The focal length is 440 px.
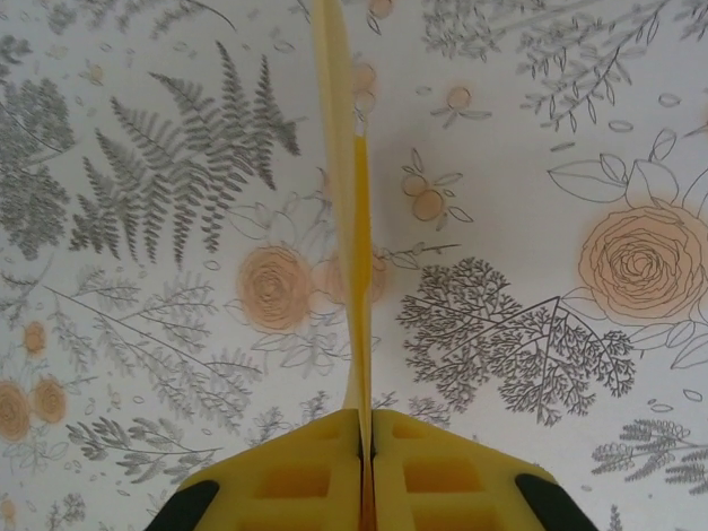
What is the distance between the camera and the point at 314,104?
0.19 m

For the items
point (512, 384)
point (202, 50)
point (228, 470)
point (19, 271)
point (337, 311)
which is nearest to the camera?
point (228, 470)

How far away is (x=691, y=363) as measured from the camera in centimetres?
14.4

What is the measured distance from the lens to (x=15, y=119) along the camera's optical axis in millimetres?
268

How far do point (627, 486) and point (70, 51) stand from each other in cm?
33.8

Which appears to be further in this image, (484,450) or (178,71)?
(178,71)

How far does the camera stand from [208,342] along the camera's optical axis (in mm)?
219

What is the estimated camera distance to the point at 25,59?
263 millimetres

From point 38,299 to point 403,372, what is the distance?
0.754ft

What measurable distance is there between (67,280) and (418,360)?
211 millimetres

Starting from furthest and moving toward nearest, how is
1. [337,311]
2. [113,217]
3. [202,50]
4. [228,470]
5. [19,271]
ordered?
1. [19,271]
2. [113,217]
3. [202,50]
4. [337,311]
5. [228,470]

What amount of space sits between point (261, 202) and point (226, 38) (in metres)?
0.08

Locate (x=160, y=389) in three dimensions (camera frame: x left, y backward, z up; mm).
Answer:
(102, -232, -66)

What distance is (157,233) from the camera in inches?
9.02

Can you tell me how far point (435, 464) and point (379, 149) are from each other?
13.7 cm

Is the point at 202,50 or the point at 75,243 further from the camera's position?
the point at 75,243

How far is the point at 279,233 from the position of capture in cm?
20.1

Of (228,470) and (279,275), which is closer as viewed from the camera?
(228,470)

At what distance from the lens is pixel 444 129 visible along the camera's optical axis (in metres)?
0.17

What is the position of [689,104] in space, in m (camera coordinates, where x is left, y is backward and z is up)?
(-0.110, -0.142, 0.053)

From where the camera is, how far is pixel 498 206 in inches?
6.51

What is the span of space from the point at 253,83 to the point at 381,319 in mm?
123

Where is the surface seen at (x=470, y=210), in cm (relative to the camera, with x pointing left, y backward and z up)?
(-4.5, -16.9, 2.1)
